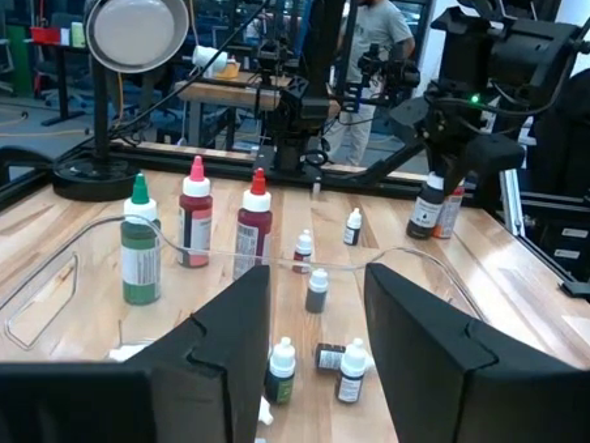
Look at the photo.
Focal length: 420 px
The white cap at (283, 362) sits 20.5 cm from the gripper's fingertips.
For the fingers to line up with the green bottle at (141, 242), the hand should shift 13.5 cm left.
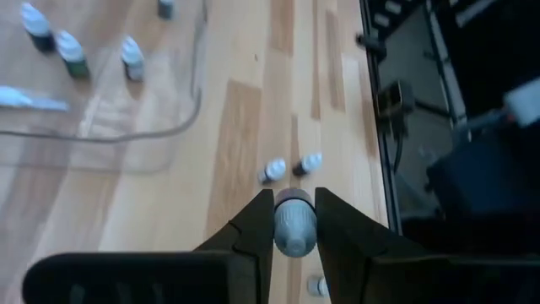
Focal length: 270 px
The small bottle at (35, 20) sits 29.7 cm from the gripper's fingertips.
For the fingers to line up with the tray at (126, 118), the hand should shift 16.3 cm left.
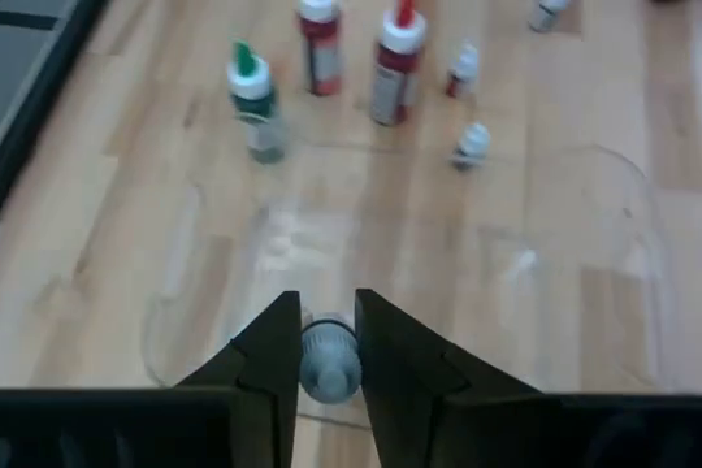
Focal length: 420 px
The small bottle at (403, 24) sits 25.2 cm from the gripper's fingertips.
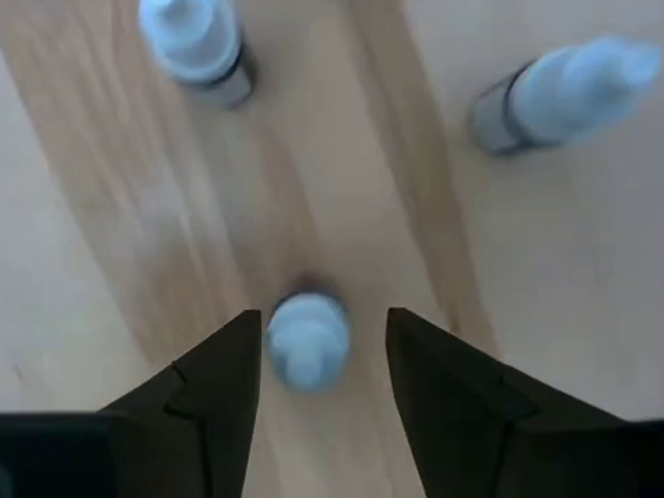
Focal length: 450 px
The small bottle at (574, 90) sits 7.0 cm from the gripper's fingertips.
